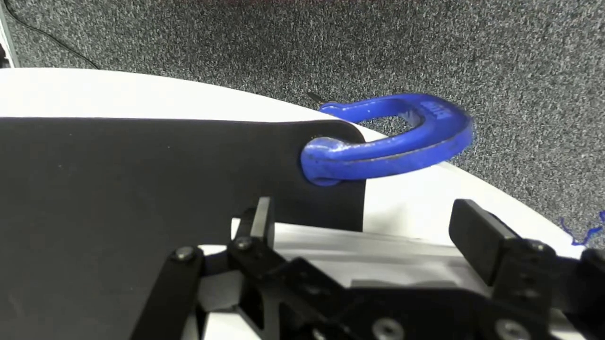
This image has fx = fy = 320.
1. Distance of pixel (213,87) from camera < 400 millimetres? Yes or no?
yes
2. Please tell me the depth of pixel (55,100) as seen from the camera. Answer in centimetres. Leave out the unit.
19.2
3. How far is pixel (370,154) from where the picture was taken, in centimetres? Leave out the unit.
15.9
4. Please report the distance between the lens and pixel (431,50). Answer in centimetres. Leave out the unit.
82.3
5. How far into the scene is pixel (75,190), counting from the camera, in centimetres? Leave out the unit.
20.6
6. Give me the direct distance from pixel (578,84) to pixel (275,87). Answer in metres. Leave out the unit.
0.779
